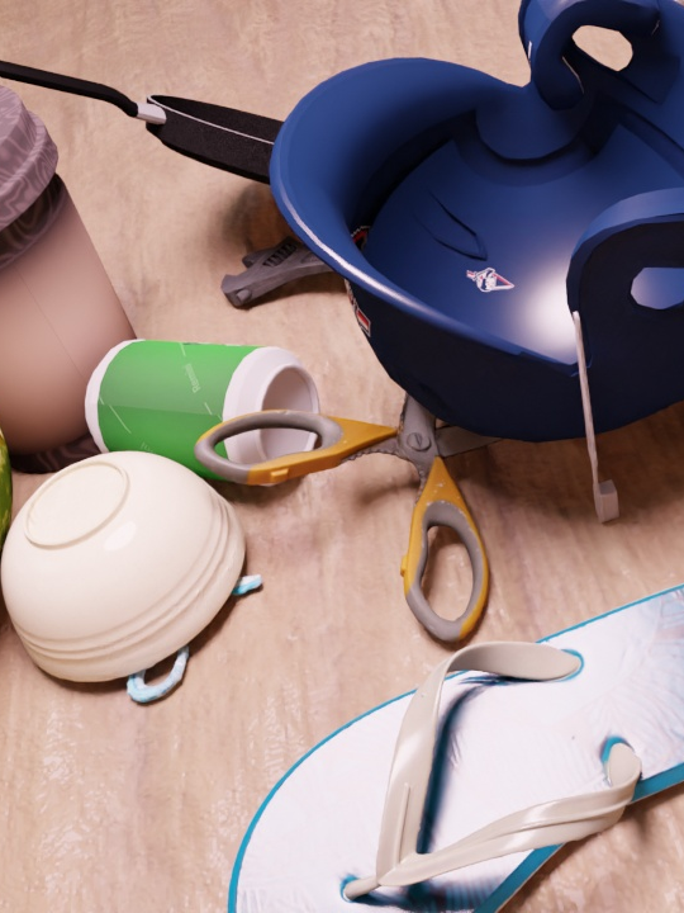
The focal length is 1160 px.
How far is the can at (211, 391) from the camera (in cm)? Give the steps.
Opposite edges: (86, 396), (318, 410)
Actual size ≈ 15.2 cm
Size in pixels = √((318 − 86)² + (410 − 396)²) = 232 px
Depth = focal length × actual size / size in pixels = 1160 × 15.2 / 232 = 76.0 cm
